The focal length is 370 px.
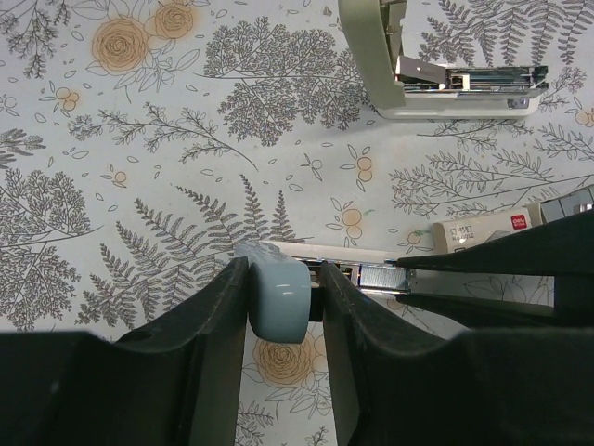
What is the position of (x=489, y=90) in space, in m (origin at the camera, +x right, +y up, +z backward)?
(0.121, 0.082, -0.218)

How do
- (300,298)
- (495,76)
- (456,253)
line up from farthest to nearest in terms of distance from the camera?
(495,76)
(456,253)
(300,298)

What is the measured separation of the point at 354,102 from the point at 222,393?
0.21 meters

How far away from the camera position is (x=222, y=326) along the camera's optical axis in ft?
0.29

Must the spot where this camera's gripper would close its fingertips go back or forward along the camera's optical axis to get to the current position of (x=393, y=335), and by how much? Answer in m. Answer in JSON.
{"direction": "back", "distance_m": 0.075}

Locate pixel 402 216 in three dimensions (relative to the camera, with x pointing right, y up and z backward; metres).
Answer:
(0.074, 0.007, -0.238)

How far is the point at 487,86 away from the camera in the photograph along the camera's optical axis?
21.8 centimetres

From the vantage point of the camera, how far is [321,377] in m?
0.23

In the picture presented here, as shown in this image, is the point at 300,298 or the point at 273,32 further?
the point at 273,32

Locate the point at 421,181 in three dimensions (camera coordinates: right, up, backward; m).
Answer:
(0.087, 0.029, -0.239)

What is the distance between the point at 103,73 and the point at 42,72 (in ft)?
0.14

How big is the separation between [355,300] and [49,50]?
0.28 metres

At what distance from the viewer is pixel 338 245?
23.7 centimetres

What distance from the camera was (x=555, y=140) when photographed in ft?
0.79

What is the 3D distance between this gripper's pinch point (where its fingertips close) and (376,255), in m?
0.10

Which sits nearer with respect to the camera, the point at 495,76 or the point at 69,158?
the point at 495,76

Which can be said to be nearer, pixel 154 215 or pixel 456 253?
pixel 456 253

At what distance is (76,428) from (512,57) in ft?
0.99

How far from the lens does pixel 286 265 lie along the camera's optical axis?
133 millimetres

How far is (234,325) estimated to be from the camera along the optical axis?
0.356ft

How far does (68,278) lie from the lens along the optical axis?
0.24 metres

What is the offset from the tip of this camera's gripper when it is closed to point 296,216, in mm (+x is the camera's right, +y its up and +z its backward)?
(6, 24, -89)

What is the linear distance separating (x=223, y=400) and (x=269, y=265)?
5.2 cm

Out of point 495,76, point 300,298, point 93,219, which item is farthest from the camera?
point 93,219

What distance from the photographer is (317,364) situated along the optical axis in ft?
0.76

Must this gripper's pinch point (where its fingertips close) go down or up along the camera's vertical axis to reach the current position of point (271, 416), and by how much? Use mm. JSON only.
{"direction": "down", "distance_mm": 103}

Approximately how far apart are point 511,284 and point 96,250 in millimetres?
273
